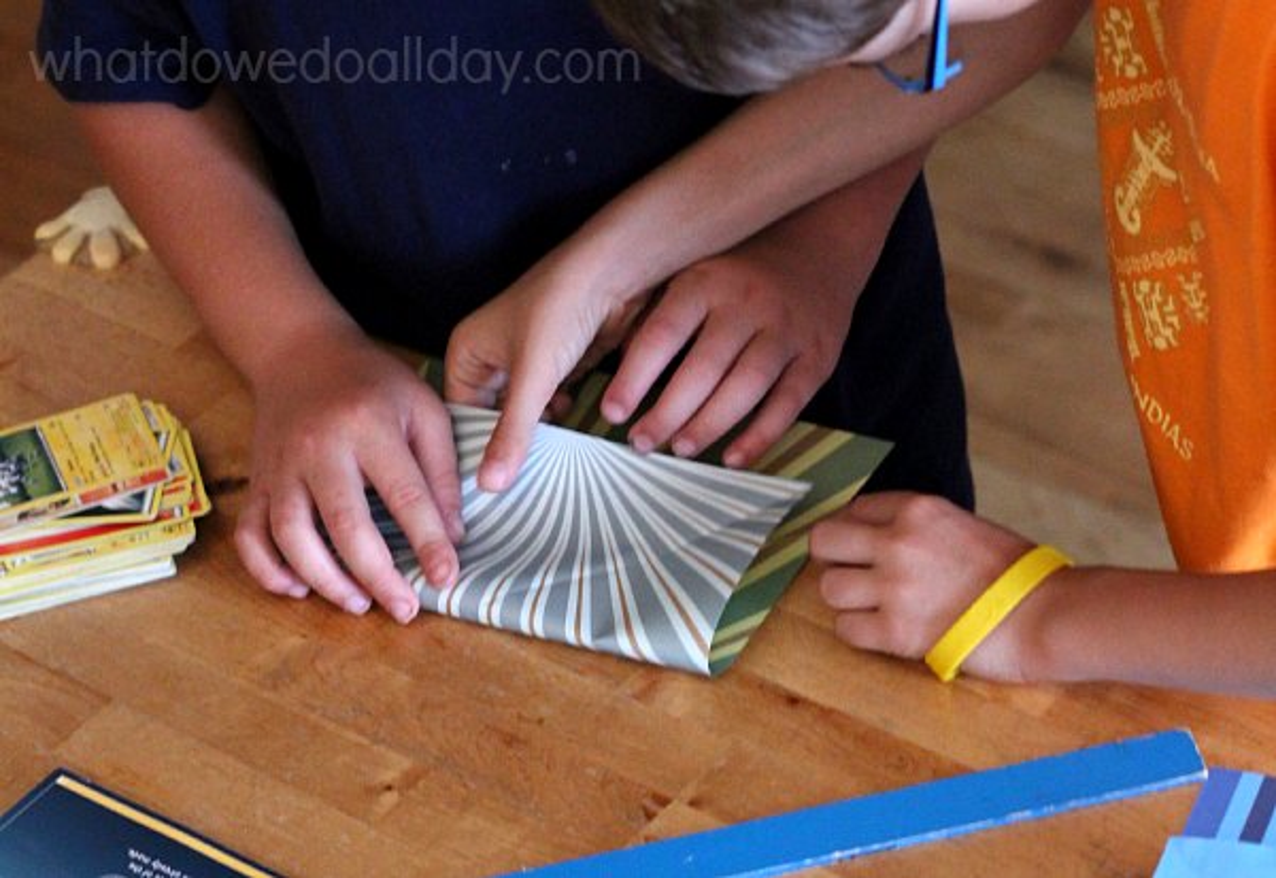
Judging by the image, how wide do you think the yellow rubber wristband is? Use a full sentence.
A gripper closing on the yellow rubber wristband needs an opening of about 1.1 cm.

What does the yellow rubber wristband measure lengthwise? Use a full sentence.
Tip to tip, the yellow rubber wristband measures about 5.7 cm.

